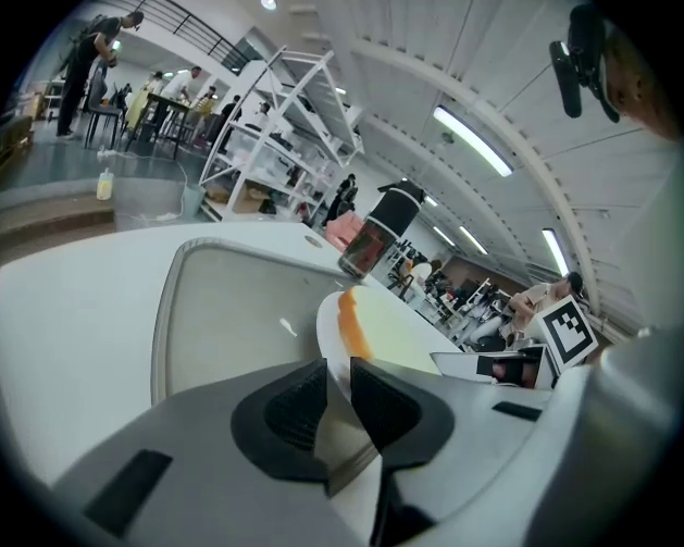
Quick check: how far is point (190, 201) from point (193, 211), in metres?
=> 0.13 meters
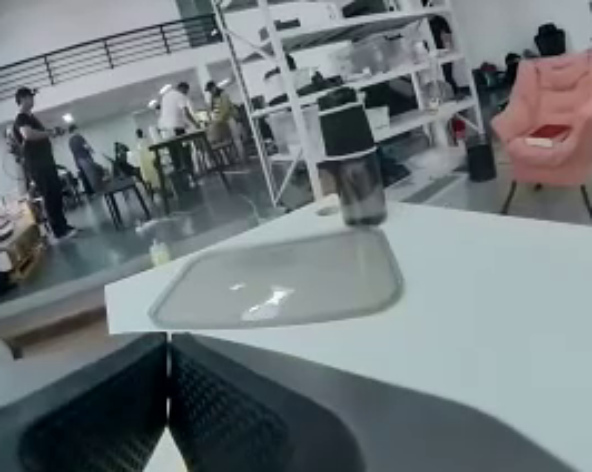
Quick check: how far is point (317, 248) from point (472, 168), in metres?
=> 2.62 meters
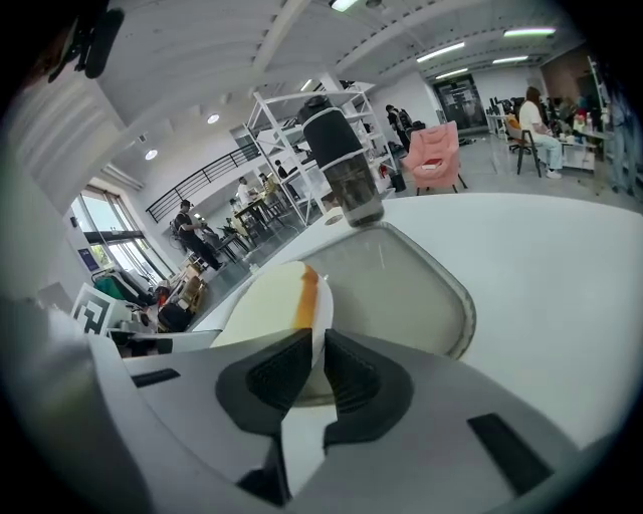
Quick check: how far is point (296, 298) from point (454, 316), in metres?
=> 0.13 meters
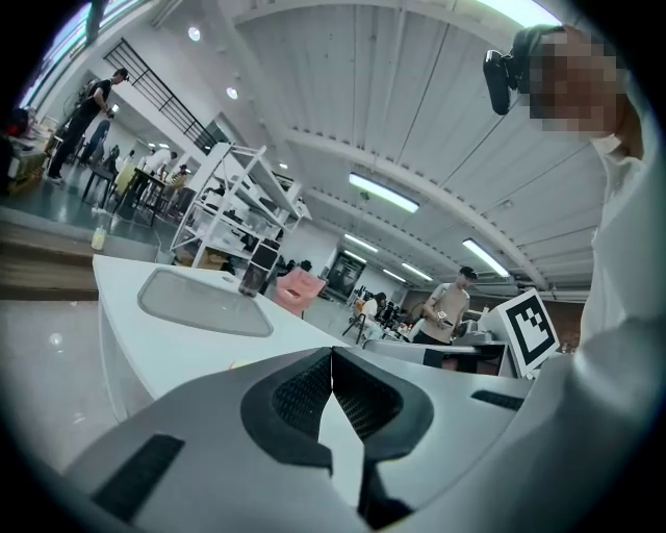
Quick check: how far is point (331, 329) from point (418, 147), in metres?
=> 3.41 meters
